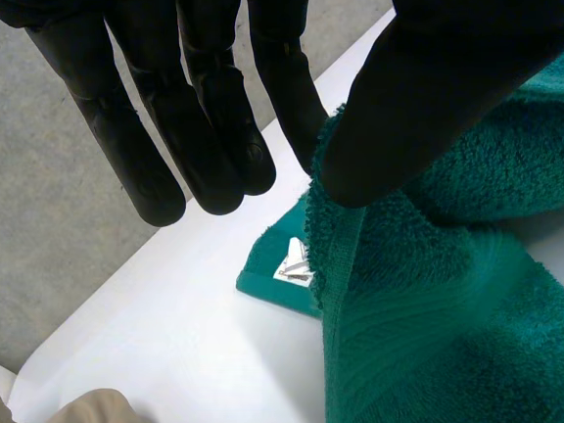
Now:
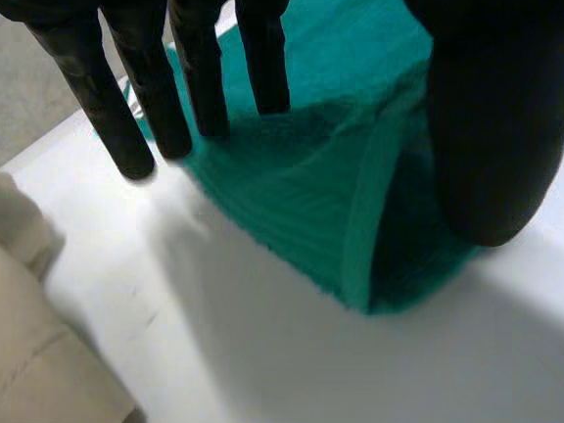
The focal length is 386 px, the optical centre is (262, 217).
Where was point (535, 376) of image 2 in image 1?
out of view
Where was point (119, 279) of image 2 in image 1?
out of view
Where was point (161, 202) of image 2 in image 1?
out of view
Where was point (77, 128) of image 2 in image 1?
[151, 274]
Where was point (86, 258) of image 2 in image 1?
out of view
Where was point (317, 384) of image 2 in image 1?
out of view
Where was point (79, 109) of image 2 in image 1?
[146, 242]
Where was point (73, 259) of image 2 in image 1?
out of view
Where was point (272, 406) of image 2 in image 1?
out of view
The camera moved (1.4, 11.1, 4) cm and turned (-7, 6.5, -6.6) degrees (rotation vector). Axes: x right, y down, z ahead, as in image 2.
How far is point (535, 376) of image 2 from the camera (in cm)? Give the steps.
Same point in image 1: out of view, so can't triangulate
Depth ~ 8.0 cm
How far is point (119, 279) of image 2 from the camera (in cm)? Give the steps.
Same point in image 1: out of view, so can't triangulate
Depth ~ 17.8 cm
